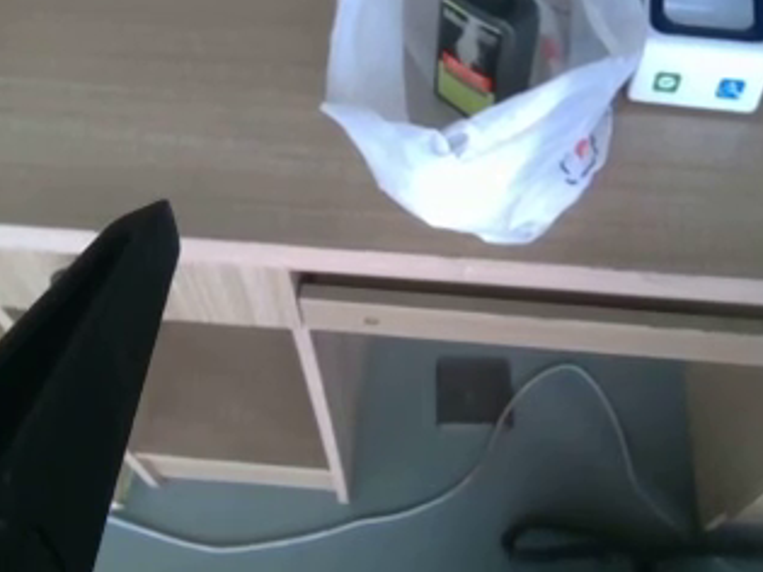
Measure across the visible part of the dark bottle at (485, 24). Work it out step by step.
Real size ≈ 6.3 cm
Opposite edges: (438, 22), (537, 28)
Apparent size = √((537 − 438)² + (28 − 22)²) = 99 px
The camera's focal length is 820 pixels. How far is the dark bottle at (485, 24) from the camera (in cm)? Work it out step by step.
Depth = focal length × real size ÷ apparent size = 820 × 6.3 ÷ 99 = 52.2 cm
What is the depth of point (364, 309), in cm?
60.2
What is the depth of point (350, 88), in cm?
50.3
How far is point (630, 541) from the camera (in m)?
1.065
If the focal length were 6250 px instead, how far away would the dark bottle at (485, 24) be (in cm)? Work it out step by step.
Depth = focal length × real size ÷ apparent size = 6250 × 6.3 ÷ 99 = 397.7 cm
